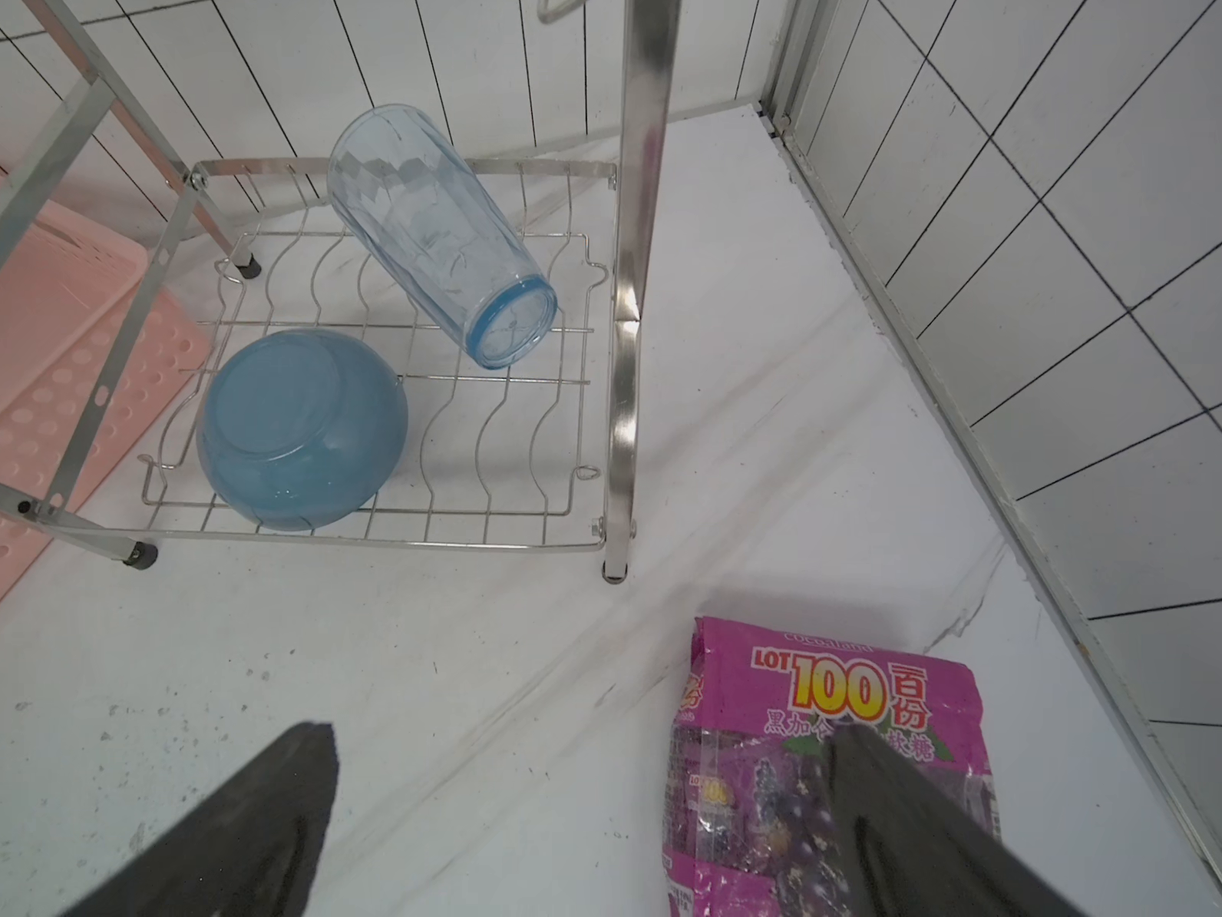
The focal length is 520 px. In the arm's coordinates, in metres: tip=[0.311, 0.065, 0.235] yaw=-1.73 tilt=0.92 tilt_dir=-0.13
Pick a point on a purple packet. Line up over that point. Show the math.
Purple packet: pixel (821, 688)
Going straight down, the gripper lands at: (602, 736)
Offset right in the picture ≈ 0.105 m
Offset up in the picture ≈ 0.021 m
Picture right, in the arm's axes = (cos(yaw), sin(yaw)) = (cos(-1.73), sin(-1.73)) = (-0.159, -0.987)
Picture up, in the arm's axes = (-sin(yaw), cos(yaw)) = (0.987, -0.159)
Move = offset right · picture right + offset up · picture up = 0.105 · (-0.159, -0.987) + 0.021 · (0.987, -0.159) = (0.004, -0.107) m
Goal = tip + move = (0.311, 0.065) + (0.004, -0.107) = (0.315, -0.042) m
Length of the move = √(0.004² + (-0.107)²) = 0.107 m
Lined up to begin with (within 0.02 m)? 0.107 ≥ 0.02, so no
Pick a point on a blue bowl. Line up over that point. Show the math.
Blue bowl: pixel (303, 427)
Going straight down, the gripper lands at: (602, 736)
Offset right in the picture ≈ -0.152 m
Offset up in the picture ≈ 0.132 m
Picture right, in the arm's axes = (cos(yaw), sin(yaw)) = (cos(-1.73), sin(-1.73)) = (-0.159, -0.987)
Picture up, in the arm's axes = (-sin(yaw), cos(yaw)) = (0.987, -0.159)
Move = offset right · picture right + offset up · picture up = -0.152 · (-0.159, -0.987) + 0.132 · (0.987, -0.159) = (0.154, 0.129) m
Goal = tip + move = (0.311, 0.065) + (0.154, 0.129) = (0.465, 0.194) m
Length of the move = √(0.154² + 0.129²) = 0.201 m
Lined up to begin with (within 0.02 m)? 0.201 ≥ 0.02, so no
